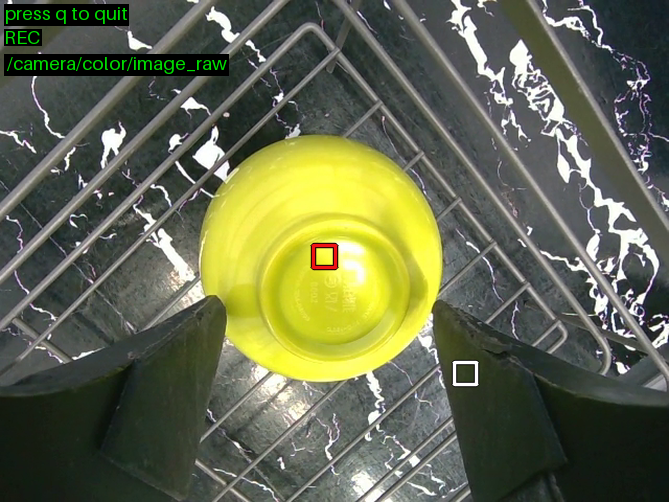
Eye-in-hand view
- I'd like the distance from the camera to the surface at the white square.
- 4.5 in
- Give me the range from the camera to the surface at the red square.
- 5.3 in
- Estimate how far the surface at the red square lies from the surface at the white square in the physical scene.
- 2.2 in
